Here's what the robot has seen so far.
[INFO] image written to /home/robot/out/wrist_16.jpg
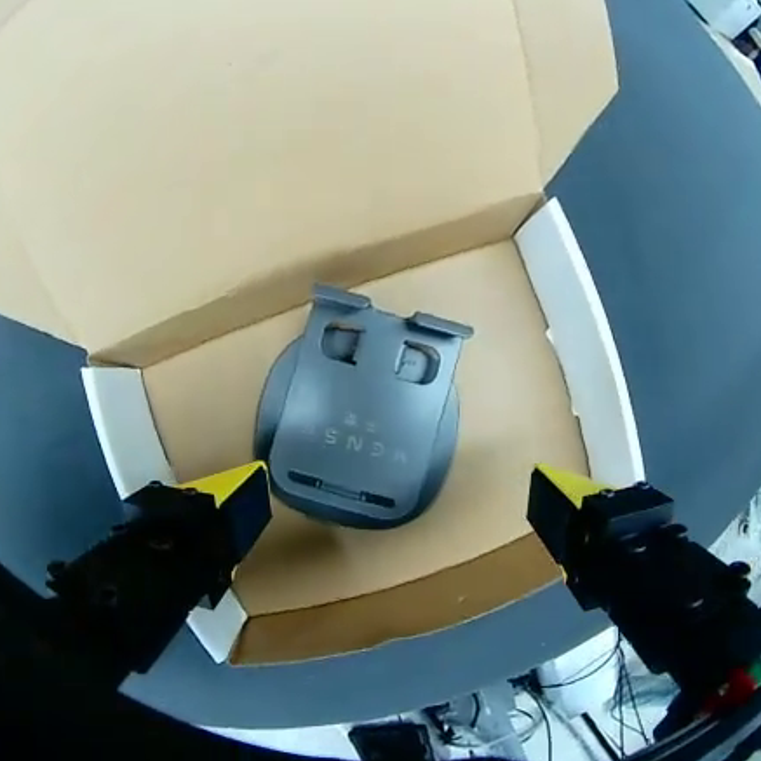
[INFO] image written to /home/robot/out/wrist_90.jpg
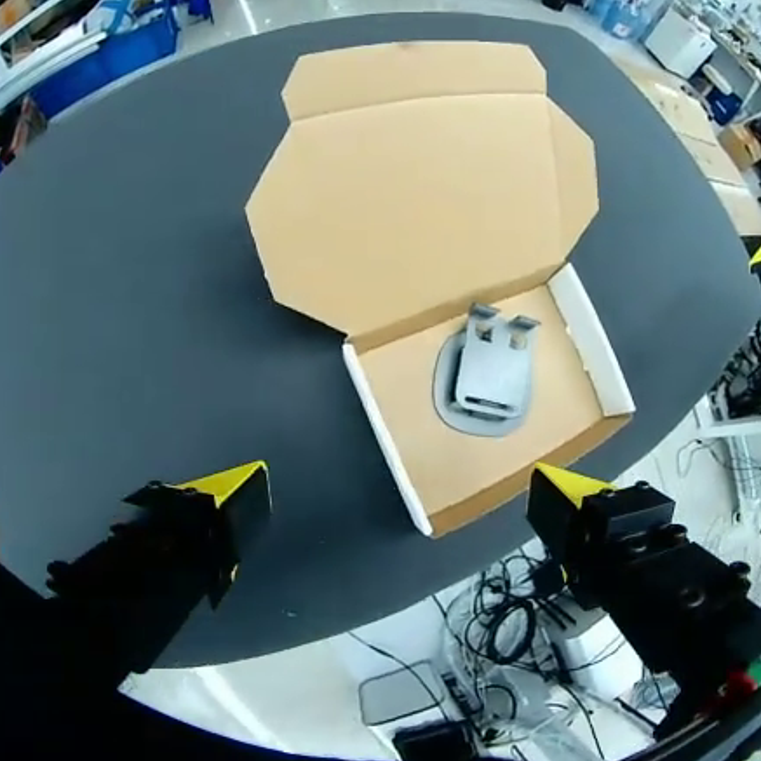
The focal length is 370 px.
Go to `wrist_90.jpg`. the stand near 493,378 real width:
75 millimetres
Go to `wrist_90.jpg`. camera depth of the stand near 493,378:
262 millimetres
